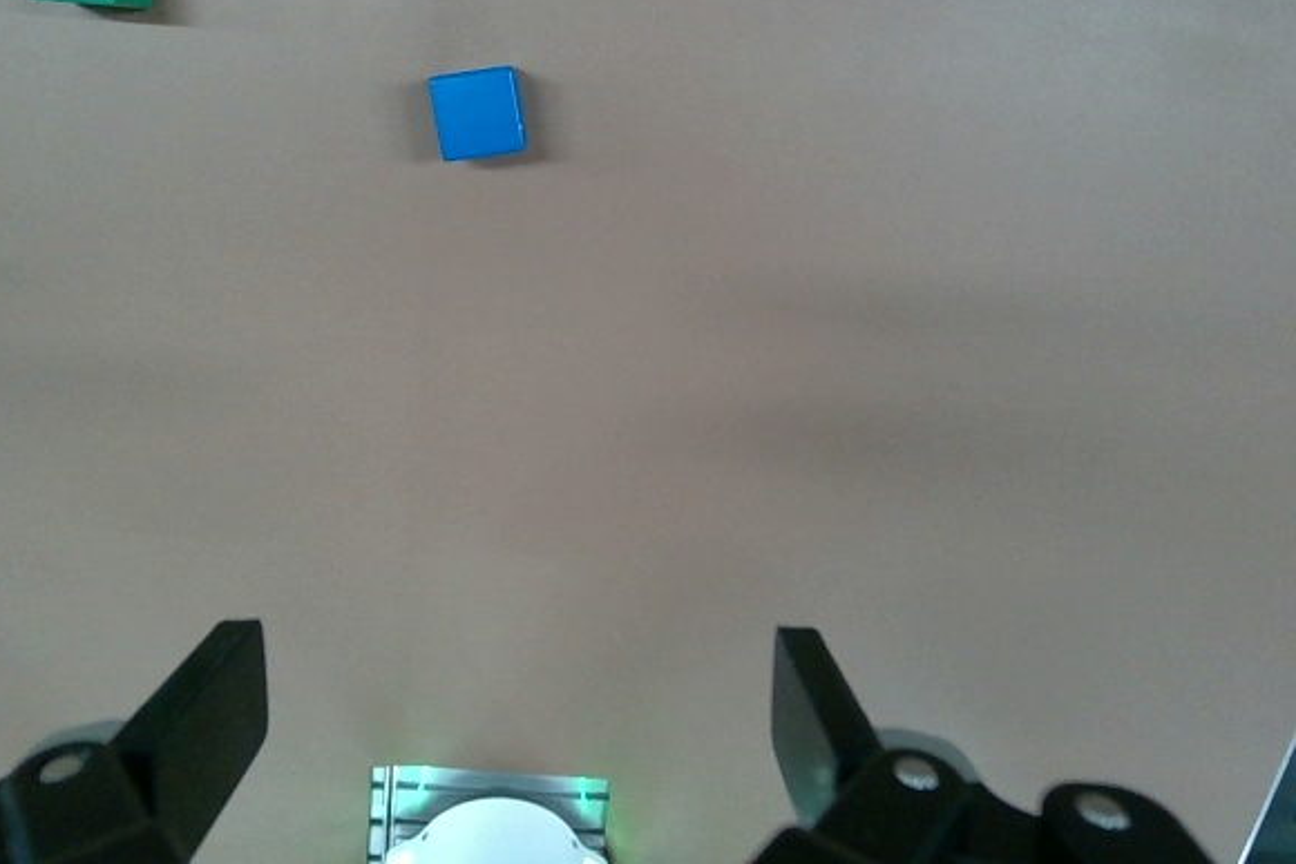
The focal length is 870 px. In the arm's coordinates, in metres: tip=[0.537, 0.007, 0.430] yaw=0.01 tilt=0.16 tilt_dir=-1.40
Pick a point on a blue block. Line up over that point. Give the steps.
Blue block: pixel (474, 103)
Spot straight below the gripper: (546, 249)
Gap right in the picture ≈ -0.039 m
Gap up in the picture ≈ 0.096 m
Picture right, in the arm's axes = (cos(yaw), sin(yaw)) = (cos(0.01), sin(0.01)) = (1.000, 0.010)
Picture up, in the arm's axes = (-sin(yaw), cos(yaw)) = (-0.010, 1.000)
Move = gap right × picture right + gap up × picture up = -0.039 × (1.000, 0.010) + 0.096 × (-0.010, 1.000) = (-0.040, 0.096) m
Target = tip + move = (0.537, 0.007) + (-0.040, 0.096) = (0.497, 0.103) m
Length of the move = √((-0.040)² + 0.096²) = 0.104 m
Lined up to begin with (within 0.02 m)? 0.104 ≥ 0.02, so no
